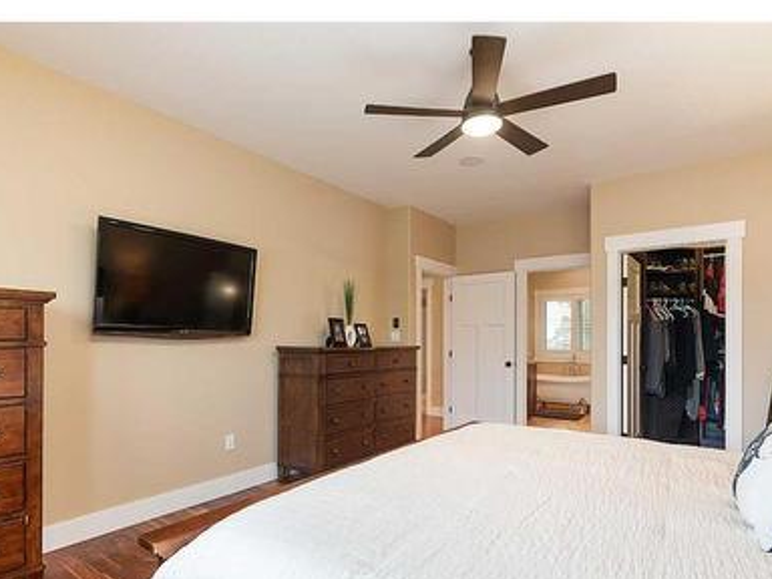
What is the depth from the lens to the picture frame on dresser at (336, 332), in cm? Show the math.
Opposite edges: (336, 317), (336, 347)
Actual span across the view ~ 26.3 cm
Span in the image = 347 - 317 = 30 px
Focal length ~ 480 px
Depth = focal length * actual span / span in the image = 480 * 26.3 / 30 = 420.8 cm
